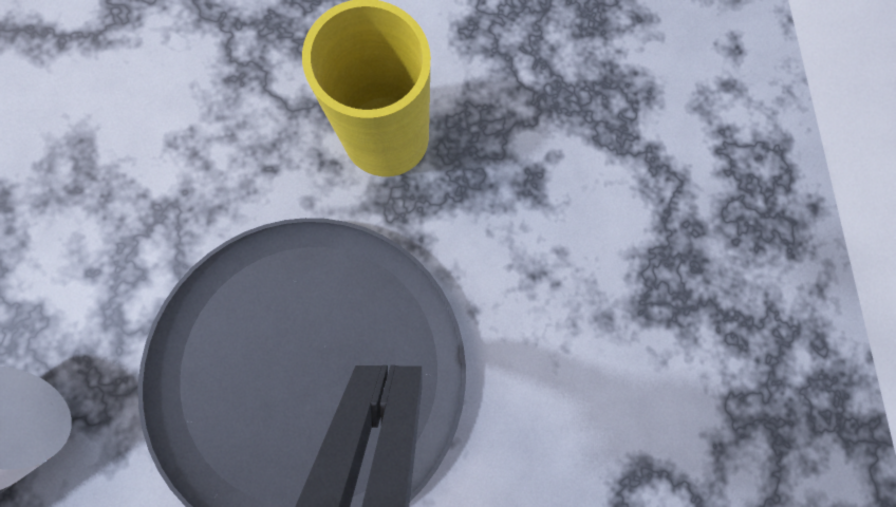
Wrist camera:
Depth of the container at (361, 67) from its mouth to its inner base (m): 0.063 m
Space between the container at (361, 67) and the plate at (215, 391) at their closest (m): 0.029 m
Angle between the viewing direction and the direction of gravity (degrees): 8°
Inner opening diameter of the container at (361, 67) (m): 0.040 m
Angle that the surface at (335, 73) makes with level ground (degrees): 90°
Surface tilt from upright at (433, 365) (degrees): 87°
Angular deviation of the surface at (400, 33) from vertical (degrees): 0°
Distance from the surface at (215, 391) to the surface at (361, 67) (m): 0.164 m
